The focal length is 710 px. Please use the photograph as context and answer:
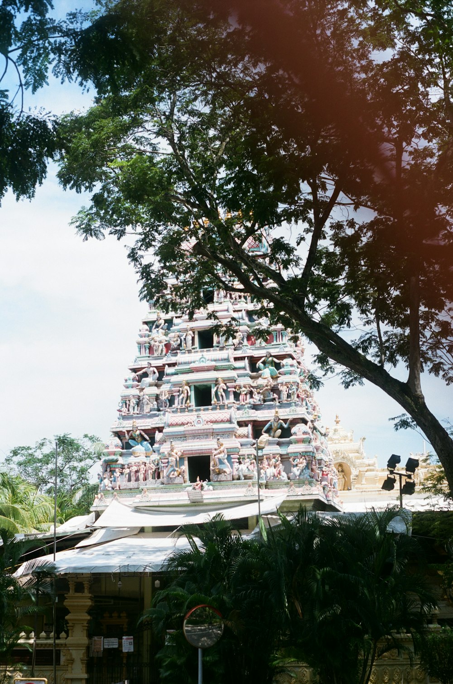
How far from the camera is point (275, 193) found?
10.4 metres

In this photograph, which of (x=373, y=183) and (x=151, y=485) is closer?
(x=373, y=183)

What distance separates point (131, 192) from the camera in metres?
11.3

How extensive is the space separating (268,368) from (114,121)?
11475mm

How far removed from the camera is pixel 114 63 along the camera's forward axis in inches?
264

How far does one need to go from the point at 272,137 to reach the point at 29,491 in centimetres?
2261

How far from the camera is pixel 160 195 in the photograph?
11.4 metres

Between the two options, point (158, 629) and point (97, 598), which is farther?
point (97, 598)

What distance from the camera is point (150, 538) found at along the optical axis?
60.8 feet

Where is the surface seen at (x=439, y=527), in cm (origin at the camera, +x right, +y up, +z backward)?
(425, -370, -1414)

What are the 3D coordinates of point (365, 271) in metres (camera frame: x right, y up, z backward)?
(2.28, 1.16, -11.65)

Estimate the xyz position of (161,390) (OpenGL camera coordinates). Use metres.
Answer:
(-2.09, -1.56, -22.69)

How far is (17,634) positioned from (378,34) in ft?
37.5

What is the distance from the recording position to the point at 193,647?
11.2 metres

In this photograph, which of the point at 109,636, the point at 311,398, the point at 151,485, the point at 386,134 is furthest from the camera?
the point at 311,398

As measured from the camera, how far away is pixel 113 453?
21781mm

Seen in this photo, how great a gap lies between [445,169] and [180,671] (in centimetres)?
863

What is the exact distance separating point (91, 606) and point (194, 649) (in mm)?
4983

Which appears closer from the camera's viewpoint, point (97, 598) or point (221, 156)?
point (221, 156)

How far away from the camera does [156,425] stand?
22.0 meters

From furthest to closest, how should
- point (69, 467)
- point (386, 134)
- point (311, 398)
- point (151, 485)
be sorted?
point (69, 467)
point (311, 398)
point (151, 485)
point (386, 134)

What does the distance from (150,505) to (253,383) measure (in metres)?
4.95

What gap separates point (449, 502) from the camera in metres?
17.2
